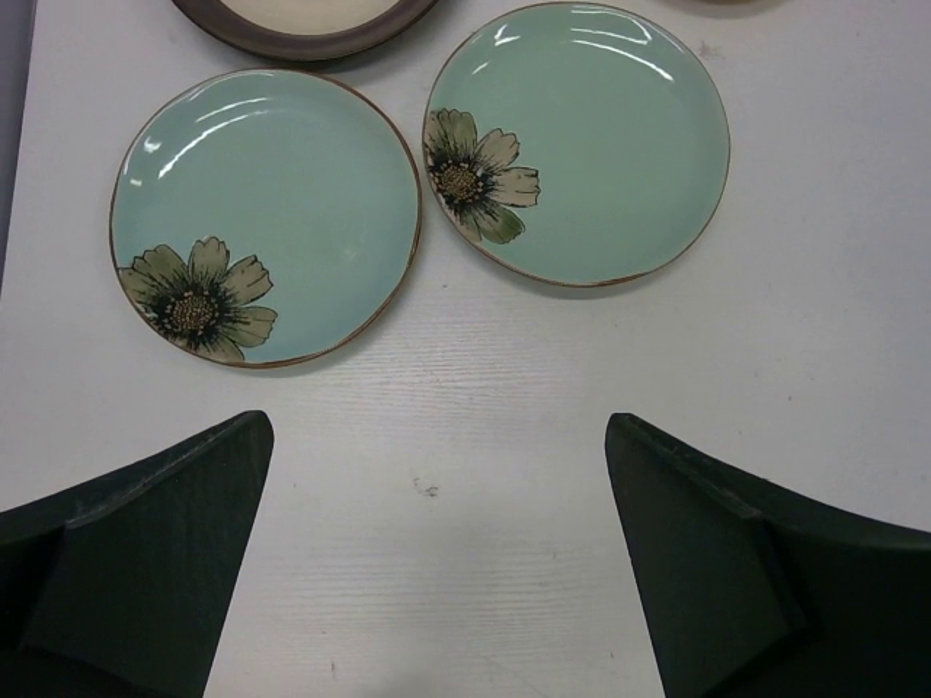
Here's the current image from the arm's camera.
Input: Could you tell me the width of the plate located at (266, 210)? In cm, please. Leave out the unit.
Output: 19.5
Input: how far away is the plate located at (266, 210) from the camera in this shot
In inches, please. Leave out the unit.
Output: 14.5
